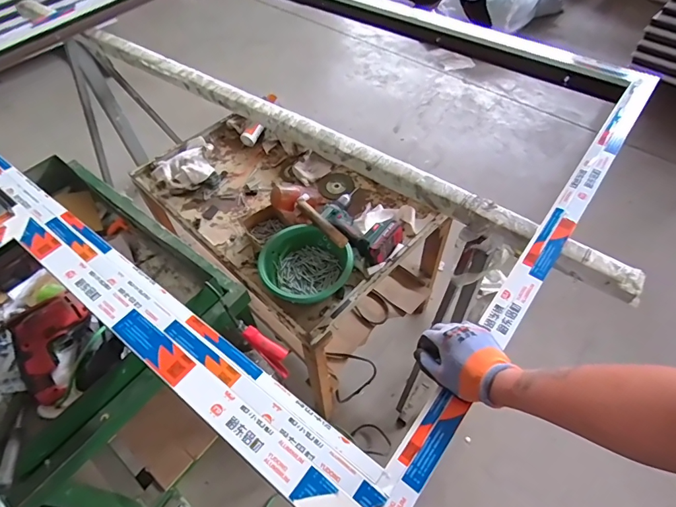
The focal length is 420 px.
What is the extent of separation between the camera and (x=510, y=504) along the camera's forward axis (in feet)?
4.21

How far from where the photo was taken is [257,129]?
1.35m

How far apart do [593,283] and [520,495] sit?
2.855 ft

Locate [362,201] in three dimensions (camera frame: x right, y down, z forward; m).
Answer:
(0.070, -0.152, 1.214)

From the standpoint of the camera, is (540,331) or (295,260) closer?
(295,260)

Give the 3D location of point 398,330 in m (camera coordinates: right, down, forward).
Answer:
(0.238, 0.303, 1.638)

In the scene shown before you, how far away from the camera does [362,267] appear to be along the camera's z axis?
3.465 feet

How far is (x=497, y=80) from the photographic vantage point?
2585mm

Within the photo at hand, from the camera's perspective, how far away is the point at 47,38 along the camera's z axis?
1474mm

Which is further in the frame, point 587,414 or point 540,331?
point 540,331

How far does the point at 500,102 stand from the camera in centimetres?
251.7

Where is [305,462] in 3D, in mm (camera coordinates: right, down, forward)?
(-41, 265, 526)

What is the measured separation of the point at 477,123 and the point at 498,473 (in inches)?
71.27

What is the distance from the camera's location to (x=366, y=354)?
61.29 inches

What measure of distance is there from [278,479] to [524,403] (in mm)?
314

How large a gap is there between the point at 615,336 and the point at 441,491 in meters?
1.03

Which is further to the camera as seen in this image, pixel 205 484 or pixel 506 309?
pixel 205 484

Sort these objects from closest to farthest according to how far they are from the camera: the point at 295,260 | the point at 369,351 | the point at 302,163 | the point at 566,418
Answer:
the point at 566,418, the point at 295,260, the point at 302,163, the point at 369,351

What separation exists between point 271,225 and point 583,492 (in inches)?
49.13

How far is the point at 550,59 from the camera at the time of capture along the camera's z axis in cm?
109.6

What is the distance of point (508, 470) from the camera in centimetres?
132.9

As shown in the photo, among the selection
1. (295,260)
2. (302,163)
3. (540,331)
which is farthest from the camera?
(540,331)

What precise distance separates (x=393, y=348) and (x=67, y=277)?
1154 millimetres
